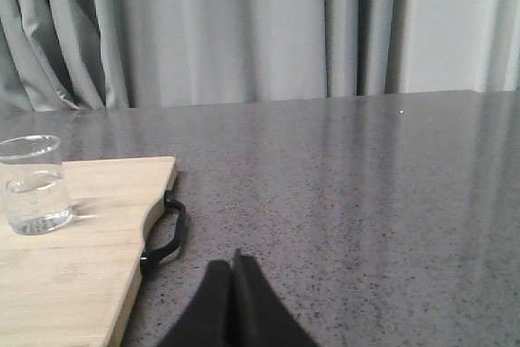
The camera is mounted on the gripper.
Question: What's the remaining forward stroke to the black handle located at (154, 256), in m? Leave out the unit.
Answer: 0.154

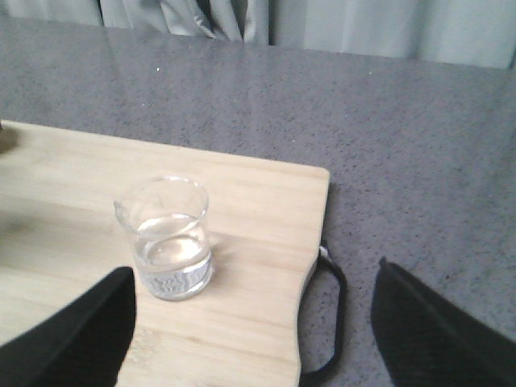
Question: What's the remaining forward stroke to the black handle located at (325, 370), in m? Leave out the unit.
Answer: 0.062

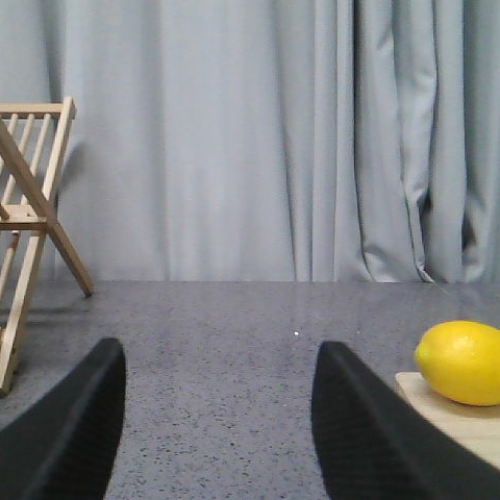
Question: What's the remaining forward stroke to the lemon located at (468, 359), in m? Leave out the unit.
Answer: 0.226

